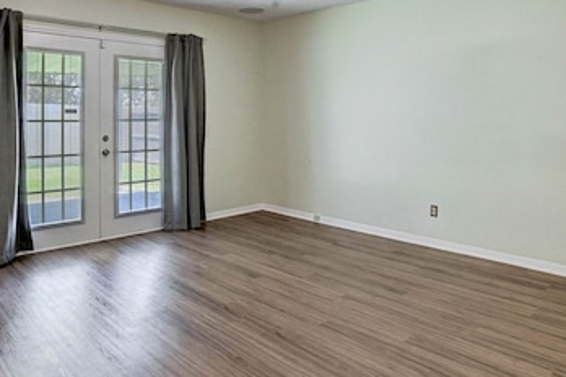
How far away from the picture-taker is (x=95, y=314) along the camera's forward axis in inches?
119

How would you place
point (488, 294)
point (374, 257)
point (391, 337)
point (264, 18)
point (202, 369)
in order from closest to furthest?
point (202, 369) < point (391, 337) < point (488, 294) < point (374, 257) < point (264, 18)

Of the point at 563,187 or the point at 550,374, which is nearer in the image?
the point at 550,374

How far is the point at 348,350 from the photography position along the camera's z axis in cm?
273

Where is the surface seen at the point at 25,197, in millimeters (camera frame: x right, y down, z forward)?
(-2405, 71, 4004)

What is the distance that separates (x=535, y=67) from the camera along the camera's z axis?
400cm

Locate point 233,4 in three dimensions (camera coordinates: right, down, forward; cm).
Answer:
(-58, -214, 490)

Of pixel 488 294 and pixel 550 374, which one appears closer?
pixel 550 374

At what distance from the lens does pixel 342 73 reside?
5295mm

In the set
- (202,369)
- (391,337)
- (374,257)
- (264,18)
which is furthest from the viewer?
(264,18)

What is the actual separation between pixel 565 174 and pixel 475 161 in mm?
715

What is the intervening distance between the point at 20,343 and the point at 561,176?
4.21m

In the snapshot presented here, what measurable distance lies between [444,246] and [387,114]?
1.47 m

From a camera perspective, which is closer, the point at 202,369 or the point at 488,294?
the point at 202,369

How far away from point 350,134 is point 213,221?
201cm

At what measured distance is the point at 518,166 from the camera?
423cm

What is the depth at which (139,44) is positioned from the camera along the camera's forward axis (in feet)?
15.5

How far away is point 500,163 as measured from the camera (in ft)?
14.2

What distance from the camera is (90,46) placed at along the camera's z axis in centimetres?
433

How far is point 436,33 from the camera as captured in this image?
4500mm

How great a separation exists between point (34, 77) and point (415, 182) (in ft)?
13.1

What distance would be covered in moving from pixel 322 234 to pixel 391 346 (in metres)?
2.45

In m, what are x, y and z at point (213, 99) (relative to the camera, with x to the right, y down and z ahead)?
(-0.90, -1.16, 5.58)
